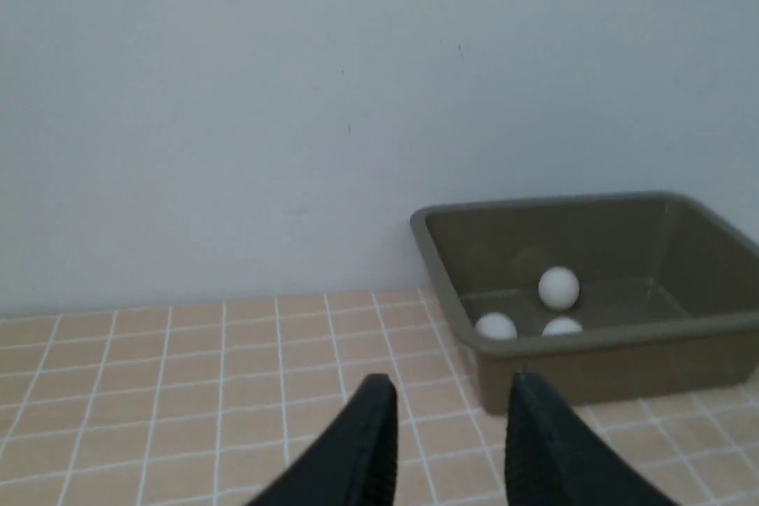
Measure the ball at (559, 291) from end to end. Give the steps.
True size ≈ 4.4 cm
Edge pixels: (559, 266), (559, 310)
Apparent size = 310 − 266 = 44 px
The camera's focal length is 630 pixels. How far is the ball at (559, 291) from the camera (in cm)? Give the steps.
Distance from the camera = focal length × true size ÷ apparent size = 630 × 4.4 ÷ 44 = 63.0 cm
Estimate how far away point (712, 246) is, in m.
0.621
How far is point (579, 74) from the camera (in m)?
0.603
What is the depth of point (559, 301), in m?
0.629
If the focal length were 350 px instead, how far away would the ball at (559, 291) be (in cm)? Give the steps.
Distance from the camera = focal length × true size ÷ apparent size = 350 × 4.4 ÷ 44 = 35.0 cm
